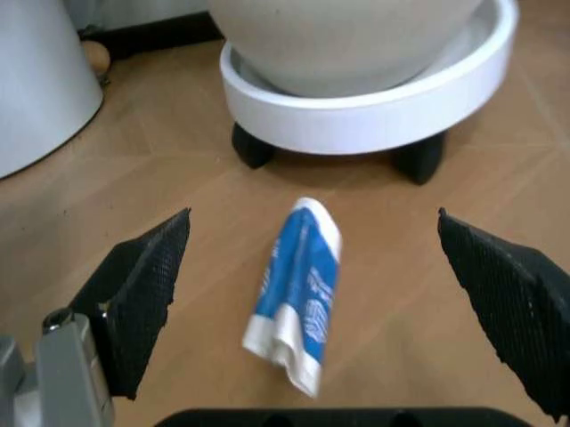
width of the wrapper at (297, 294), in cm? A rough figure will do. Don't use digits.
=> seven centimetres
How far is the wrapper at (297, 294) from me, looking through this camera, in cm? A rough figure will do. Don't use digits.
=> twenty-four centimetres
